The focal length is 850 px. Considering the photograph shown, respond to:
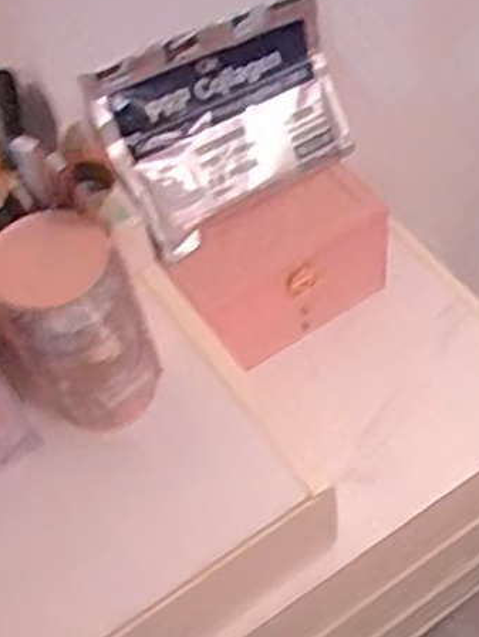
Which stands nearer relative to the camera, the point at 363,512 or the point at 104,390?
the point at 104,390

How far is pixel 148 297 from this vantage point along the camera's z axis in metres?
0.830

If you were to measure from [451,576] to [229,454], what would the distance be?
52.1 cm

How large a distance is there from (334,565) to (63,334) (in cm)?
35.0

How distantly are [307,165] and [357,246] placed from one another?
0.326 ft

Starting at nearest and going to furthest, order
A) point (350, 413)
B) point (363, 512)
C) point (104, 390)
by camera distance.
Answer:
1. point (104, 390)
2. point (363, 512)
3. point (350, 413)

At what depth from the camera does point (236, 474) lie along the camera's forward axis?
76.9cm

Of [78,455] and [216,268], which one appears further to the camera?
[216,268]

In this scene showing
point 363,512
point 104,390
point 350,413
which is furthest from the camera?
point 350,413

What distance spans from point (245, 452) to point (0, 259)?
285mm

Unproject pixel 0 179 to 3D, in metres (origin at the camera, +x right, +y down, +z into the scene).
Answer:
(-0.168, -0.098, 0.626)

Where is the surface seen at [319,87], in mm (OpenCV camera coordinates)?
(85, -244, 896)

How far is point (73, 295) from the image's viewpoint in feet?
1.999

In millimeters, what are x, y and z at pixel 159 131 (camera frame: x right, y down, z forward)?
(-76, -182, 841)

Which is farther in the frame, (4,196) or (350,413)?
(350,413)

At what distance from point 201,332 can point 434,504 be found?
11.55 inches

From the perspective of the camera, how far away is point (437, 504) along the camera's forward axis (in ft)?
2.735

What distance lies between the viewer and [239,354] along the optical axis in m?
0.916

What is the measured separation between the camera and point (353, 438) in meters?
0.868

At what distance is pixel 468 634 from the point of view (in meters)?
1.285

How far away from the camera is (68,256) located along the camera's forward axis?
61.5 cm

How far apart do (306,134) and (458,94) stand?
636 millimetres

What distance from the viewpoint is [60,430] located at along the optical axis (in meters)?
0.746
